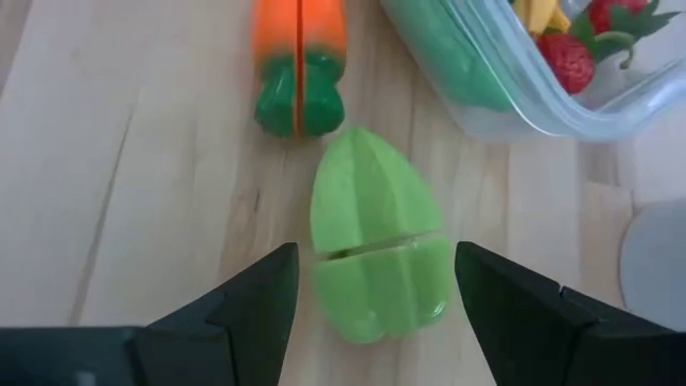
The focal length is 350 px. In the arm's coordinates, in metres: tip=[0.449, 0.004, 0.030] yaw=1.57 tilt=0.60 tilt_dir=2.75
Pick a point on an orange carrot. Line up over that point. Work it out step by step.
Orange carrot: at (300, 44)
Going straight down, the gripper lands at: (371, 255)
Error right in the image ≈ -0.025 m
Error up in the image ≈ 0.075 m
Image right, in the arm's axes = (cos(yaw), sin(yaw)) = (cos(1.57), sin(1.57)) = (0.001, 1.000)
Image up, in the arm's axes = (-sin(yaw), cos(yaw)) = (-1.000, 0.001)
Move = error right · image right + error up · image up = -0.025 · (0.001, 1.000) + 0.075 · (-1.000, 0.001) = (-0.075, -0.025) m
New position = tip + move = (0.449, 0.004) + (-0.075, -0.025) = (0.374, -0.021) m
Distance to move = √((-0.075)² + (-0.025)²) = 0.079 m
Lined up before the move (within 0.02 m)? 0.079 ≥ 0.02, so no
